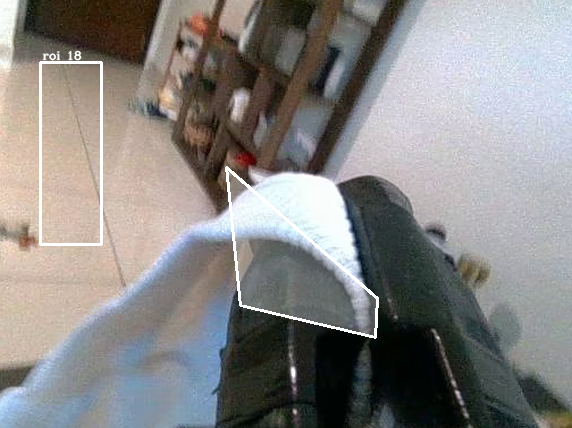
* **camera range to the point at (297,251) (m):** 0.064
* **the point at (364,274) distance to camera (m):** 0.061
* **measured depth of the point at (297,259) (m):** 0.063
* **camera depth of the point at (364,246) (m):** 0.064
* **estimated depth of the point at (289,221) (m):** 0.065
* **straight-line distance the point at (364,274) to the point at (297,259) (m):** 0.009
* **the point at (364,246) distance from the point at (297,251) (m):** 0.009
